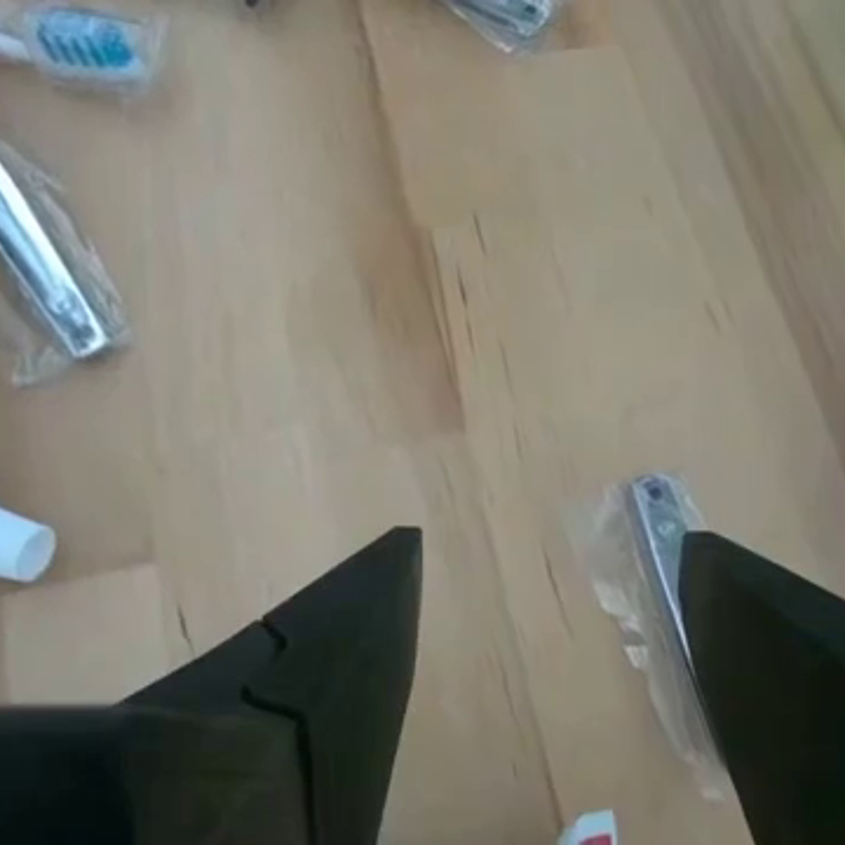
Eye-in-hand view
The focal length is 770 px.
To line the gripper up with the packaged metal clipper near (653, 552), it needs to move 33 millimetres to the right.
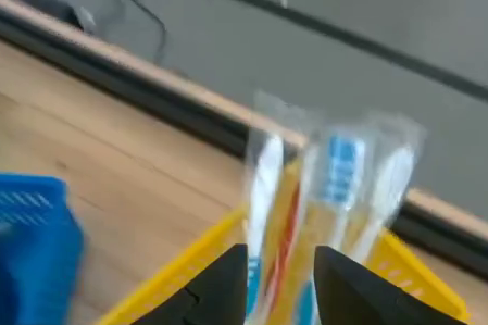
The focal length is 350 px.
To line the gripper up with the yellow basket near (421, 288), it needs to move 68 millimetres to the right.
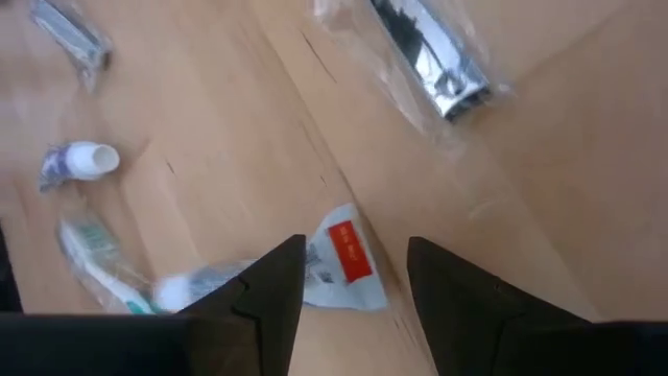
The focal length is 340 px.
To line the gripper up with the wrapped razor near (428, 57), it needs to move 17 millimetres to the right.
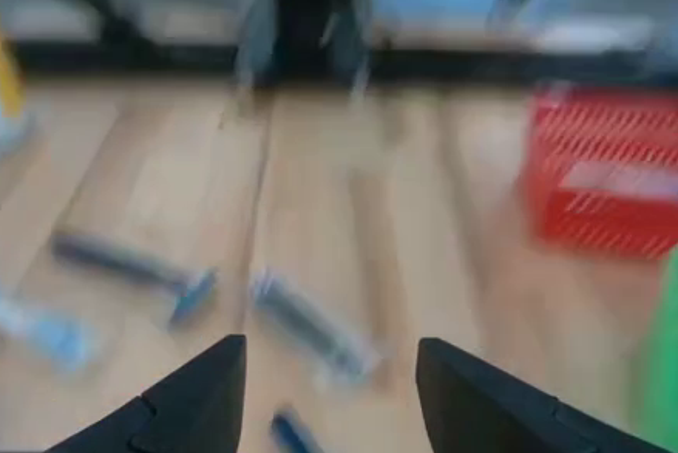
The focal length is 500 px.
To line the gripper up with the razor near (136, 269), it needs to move 107 millimetres to the left.
